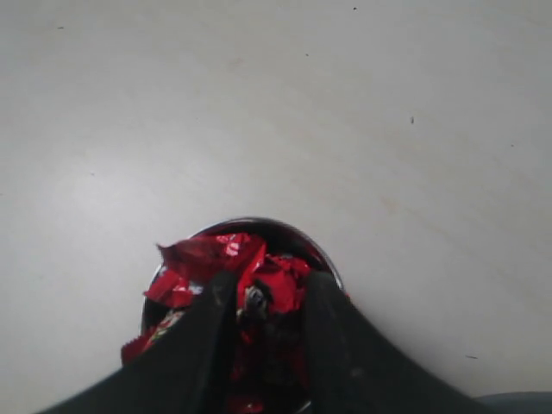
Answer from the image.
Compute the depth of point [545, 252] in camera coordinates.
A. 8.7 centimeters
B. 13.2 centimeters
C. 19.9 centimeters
C.
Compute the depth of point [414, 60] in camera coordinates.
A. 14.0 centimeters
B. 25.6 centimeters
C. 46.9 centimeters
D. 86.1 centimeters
B.
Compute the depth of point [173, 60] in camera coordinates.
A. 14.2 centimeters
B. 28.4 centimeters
B.
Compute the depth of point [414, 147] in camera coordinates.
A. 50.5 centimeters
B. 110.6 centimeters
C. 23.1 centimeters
C.
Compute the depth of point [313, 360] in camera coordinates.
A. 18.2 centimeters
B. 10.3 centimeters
B.
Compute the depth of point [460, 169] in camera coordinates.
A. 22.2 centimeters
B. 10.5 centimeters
A.
